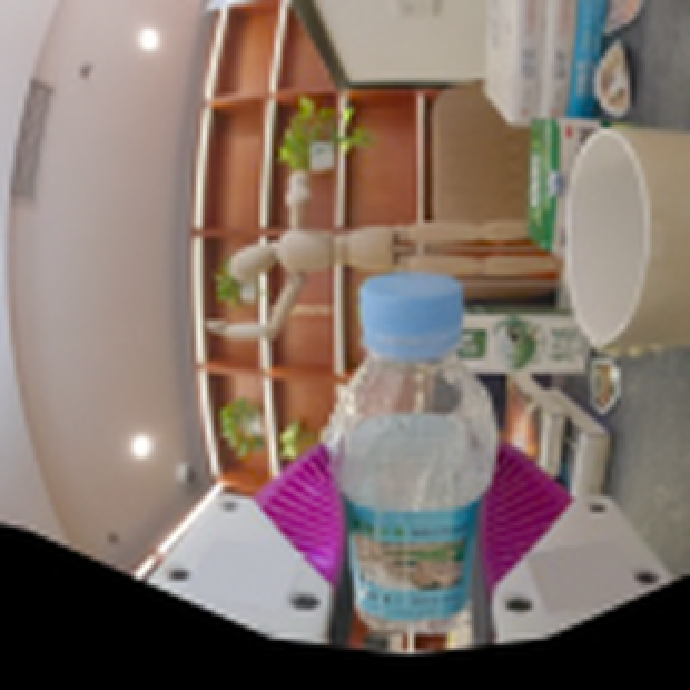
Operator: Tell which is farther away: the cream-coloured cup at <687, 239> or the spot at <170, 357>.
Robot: the spot at <170, 357>
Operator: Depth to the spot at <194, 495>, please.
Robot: 2.76 meters
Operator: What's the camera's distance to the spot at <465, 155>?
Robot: 0.89 meters
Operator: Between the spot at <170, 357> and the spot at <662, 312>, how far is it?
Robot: 2.66 meters
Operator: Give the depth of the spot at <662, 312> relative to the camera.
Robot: 0.10 meters
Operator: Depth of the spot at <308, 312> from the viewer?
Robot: 2.51 meters
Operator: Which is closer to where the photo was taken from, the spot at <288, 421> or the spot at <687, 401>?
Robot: the spot at <687, 401>
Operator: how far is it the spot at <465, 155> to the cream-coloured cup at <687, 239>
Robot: 0.91 meters
